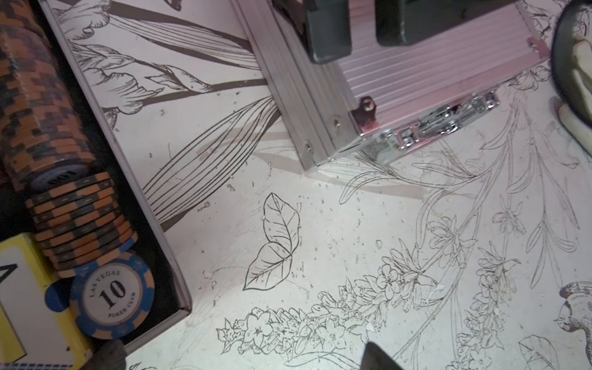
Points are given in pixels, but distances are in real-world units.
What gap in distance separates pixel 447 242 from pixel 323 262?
11.9 centimetres

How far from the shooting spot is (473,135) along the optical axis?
31.0cm

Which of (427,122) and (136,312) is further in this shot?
(427,122)

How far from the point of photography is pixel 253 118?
212 millimetres

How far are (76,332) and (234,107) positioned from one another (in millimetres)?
161

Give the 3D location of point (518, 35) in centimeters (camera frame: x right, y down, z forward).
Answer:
(16.7, -10.7, 25.7)

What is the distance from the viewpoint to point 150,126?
178 millimetres

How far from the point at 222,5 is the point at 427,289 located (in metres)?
0.267

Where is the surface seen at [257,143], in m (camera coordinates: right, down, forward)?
(-0.030, -0.029, 0.208)

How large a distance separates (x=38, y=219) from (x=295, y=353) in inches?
6.43

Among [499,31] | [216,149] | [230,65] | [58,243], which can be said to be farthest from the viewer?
[499,31]

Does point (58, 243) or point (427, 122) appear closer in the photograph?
point (58, 243)

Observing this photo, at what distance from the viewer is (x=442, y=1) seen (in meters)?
0.119

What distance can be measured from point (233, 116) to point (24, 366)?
175 mm

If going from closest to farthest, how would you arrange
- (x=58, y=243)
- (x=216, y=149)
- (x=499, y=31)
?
(x=58, y=243)
(x=216, y=149)
(x=499, y=31)

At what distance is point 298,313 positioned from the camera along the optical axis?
0.624 feet

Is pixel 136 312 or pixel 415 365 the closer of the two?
pixel 136 312

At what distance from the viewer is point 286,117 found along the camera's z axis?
0.715 ft

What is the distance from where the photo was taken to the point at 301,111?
0.204 m

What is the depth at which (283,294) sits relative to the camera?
0.189 m

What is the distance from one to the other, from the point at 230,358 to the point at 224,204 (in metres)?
0.091

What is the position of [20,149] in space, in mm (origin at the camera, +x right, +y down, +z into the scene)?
(-122, -15, 106)

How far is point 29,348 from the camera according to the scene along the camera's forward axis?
0.101 m
